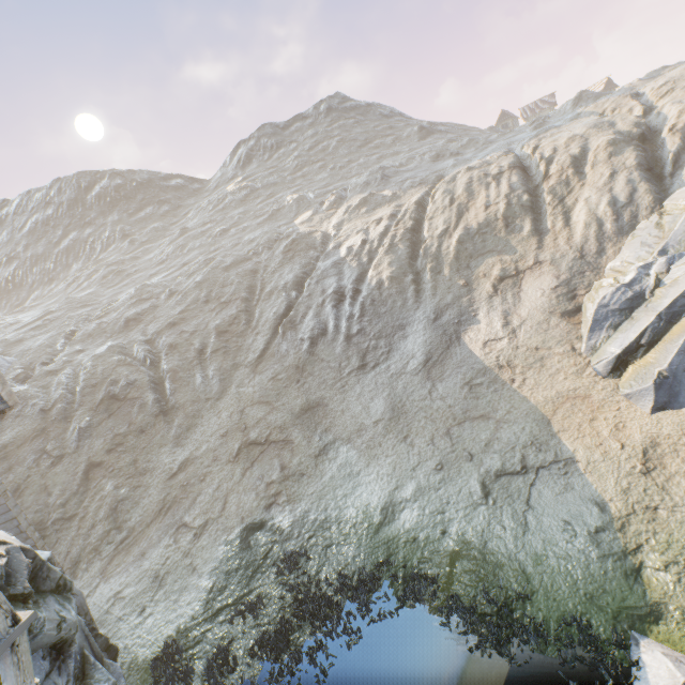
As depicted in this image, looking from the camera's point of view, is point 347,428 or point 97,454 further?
point 97,454

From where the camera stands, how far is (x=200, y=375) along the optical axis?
85.5ft

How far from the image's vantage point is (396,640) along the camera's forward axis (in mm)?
9477

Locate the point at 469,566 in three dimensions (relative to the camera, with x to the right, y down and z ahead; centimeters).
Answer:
(387, 685, 1046)

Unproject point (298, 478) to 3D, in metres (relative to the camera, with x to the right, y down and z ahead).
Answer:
(-2.13, 6.53, 16.39)

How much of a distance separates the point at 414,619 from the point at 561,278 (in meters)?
18.2

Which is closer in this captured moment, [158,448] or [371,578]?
[371,578]

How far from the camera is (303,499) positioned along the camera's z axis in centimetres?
1528

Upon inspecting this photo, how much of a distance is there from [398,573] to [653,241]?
19.3 m

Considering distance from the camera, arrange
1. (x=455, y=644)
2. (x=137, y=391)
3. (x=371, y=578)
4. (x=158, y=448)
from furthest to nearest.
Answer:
(x=137, y=391), (x=158, y=448), (x=371, y=578), (x=455, y=644)

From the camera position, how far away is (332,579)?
1175 cm

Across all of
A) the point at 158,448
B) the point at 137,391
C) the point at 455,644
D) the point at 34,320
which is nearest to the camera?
the point at 455,644

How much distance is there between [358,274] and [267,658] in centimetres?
2471

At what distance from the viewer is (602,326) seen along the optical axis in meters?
15.4

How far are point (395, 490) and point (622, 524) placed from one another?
7.30m

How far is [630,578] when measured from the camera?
8.59 metres

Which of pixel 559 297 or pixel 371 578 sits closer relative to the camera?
pixel 371 578

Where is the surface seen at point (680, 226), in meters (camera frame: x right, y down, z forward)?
(15.52, -5.34, 15.74)

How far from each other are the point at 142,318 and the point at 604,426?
39467mm

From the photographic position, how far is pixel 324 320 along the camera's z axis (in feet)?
86.4

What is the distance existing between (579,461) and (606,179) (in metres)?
19.9

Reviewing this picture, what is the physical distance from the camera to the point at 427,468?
14398 millimetres

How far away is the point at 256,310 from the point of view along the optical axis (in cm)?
3200
